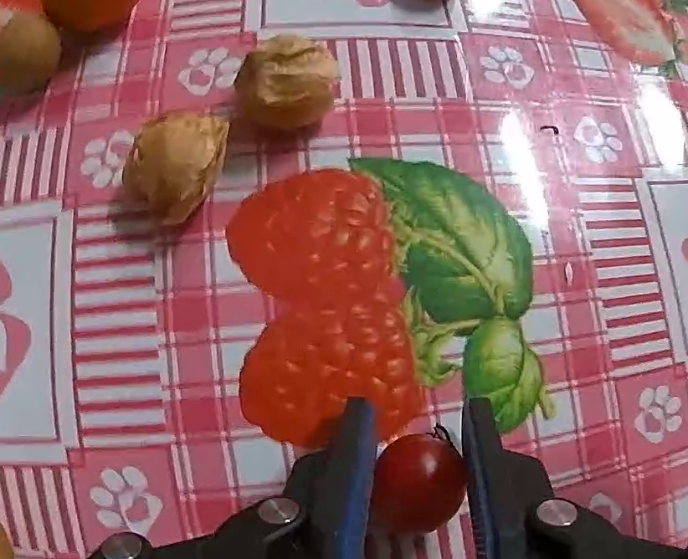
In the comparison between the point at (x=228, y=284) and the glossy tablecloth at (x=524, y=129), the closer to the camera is the point at (x=228, y=284).
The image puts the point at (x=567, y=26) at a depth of 17 cm.
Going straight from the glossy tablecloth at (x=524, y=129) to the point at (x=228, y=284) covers 11 cm.
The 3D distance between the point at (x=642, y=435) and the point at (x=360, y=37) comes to 16 cm.
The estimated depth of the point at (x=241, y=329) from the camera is 13 cm.
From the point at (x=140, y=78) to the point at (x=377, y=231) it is 9 cm.
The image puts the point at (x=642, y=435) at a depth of 14 cm.
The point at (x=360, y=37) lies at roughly 16 cm from the camera.
